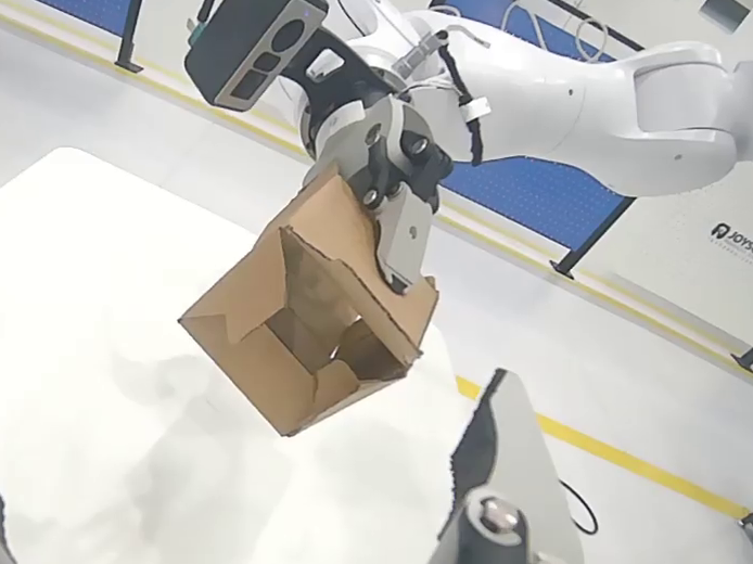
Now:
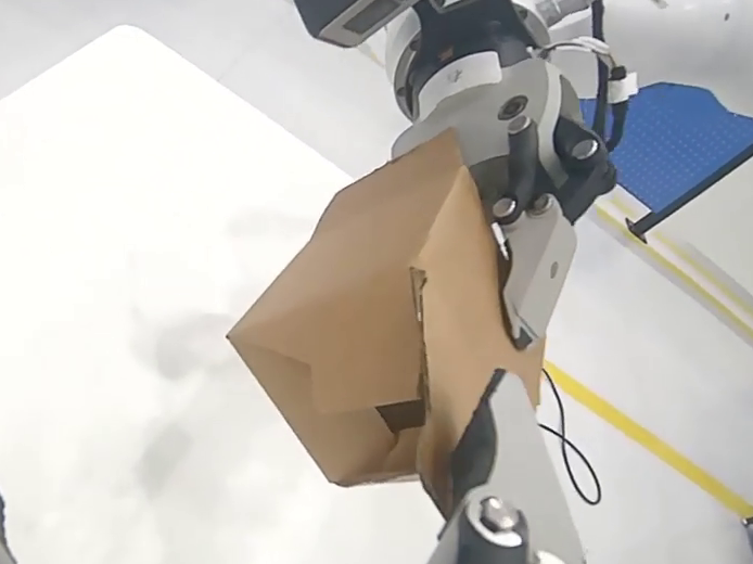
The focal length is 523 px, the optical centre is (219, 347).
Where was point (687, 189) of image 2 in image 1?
[597, 224]
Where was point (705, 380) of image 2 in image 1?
[664, 394]
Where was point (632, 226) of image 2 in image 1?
[556, 266]
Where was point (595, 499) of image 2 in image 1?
[592, 529]
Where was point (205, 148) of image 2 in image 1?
[151, 241]
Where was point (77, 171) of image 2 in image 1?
[33, 275]
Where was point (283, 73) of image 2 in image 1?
[214, 179]
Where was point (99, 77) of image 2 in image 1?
[44, 192]
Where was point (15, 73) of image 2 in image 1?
out of view
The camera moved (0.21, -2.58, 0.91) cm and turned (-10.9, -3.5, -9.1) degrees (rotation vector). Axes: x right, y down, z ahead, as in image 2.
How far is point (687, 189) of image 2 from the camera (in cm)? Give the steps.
Match in image 1: (597, 224)
Lens distortion: too large to triangulate
Estimated depth ≈ 265.7 cm
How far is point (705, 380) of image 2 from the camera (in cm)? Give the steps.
Match in image 1: (664, 394)
Lens distortion: too large to triangulate
Estimated depth ≈ 225.2 cm
